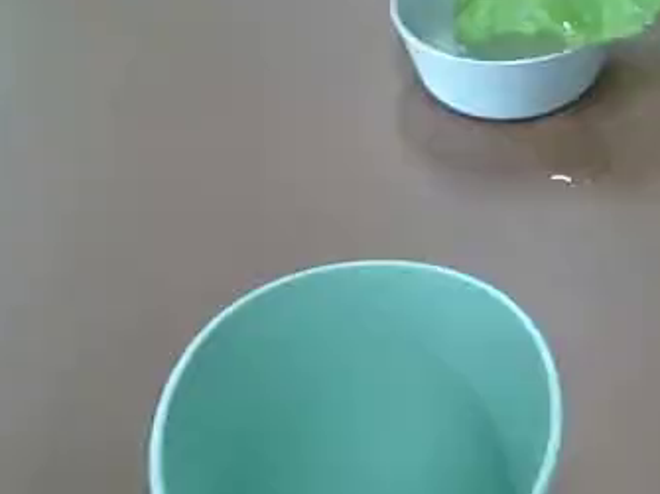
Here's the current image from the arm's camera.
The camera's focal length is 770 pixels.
* **excess range of the point at (156, 83) relative to the point at (225, 357):** 32.3 cm
* **the green cup seen at (363, 453) camera distance:** 16.8 cm
* **nearest to cam (the point at (391, 294)|the point at (113, 288)):** The point at (391, 294)
* **the green cup seen at (363, 453) → the point at (391, 294) length:** 4.3 cm
* **the point at (462, 67) distance from viewpoint:** 36.0 cm
* **farther from camera (the point at (395, 209) vs the point at (335, 329)):** The point at (395, 209)
* **true distance the point at (395, 209) to the point at (156, 83):** 18.5 cm
